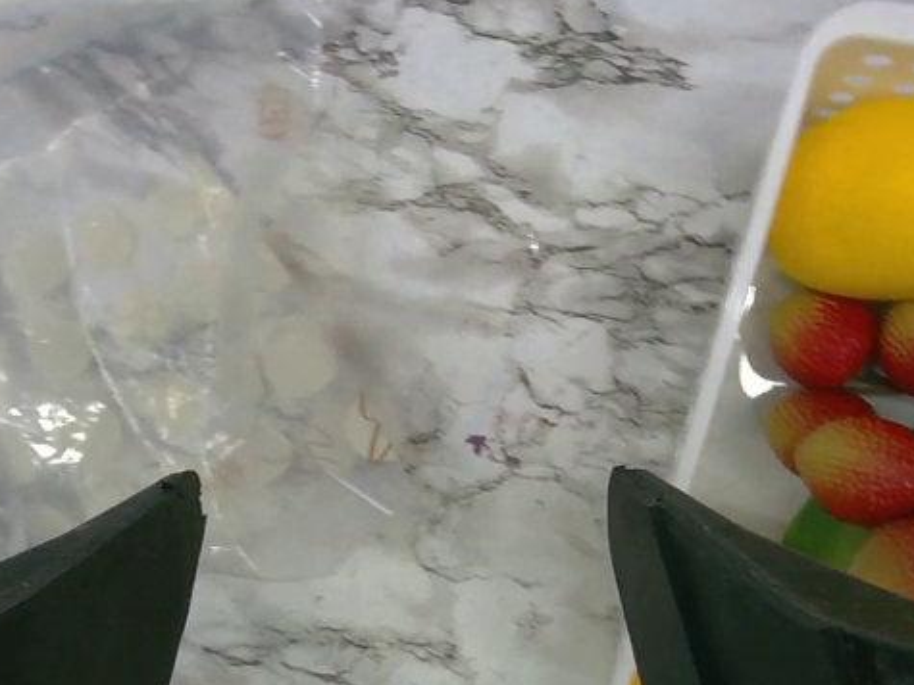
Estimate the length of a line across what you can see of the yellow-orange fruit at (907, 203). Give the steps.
Actual span ~ 6.3 cm
Opposite edges: (907, 97), (907, 299)
Apparent span = 299 - 97 = 202 px
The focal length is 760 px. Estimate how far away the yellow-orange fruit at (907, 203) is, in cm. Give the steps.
Distance = focal length * actual span / apparent span = 760 * 6.3 / 202 = 23.7 cm
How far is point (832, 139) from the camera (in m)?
0.238
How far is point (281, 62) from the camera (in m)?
0.336
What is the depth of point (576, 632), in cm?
32.8
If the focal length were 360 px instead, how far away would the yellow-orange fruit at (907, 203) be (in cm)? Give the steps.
Distance = focal length * actual span / apparent span = 360 * 6.3 / 202 = 11.2 cm
